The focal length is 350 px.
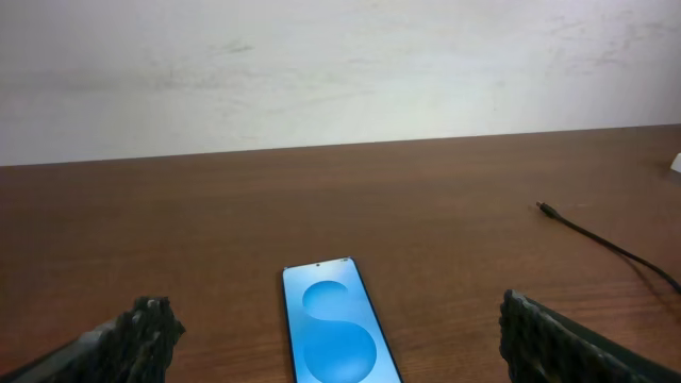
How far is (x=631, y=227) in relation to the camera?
41.3 centimetres

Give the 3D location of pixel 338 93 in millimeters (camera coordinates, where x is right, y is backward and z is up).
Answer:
(-4, -585, 168)

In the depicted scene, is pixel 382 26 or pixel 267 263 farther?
pixel 382 26

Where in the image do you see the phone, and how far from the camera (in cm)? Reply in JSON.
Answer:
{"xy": [332, 330], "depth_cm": 28.2}

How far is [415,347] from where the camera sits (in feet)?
0.908

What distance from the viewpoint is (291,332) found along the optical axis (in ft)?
0.925

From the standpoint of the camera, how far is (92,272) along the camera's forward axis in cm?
35.2

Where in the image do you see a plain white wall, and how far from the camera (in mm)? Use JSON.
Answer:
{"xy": [318, 64], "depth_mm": 557}

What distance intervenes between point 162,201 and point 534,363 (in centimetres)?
48.6

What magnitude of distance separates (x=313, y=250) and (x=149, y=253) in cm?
18.0

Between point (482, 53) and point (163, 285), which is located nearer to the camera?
point (163, 285)

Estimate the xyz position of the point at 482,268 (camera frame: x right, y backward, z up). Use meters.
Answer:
(0.145, -0.353, -0.078)

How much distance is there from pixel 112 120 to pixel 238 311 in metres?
0.434

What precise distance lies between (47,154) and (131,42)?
0.815ft

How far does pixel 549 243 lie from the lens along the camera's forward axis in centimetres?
38.8

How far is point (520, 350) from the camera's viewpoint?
0.284ft

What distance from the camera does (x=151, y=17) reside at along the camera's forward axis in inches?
19.36

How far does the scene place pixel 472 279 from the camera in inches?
13.45

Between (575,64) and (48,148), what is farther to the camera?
(575,64)
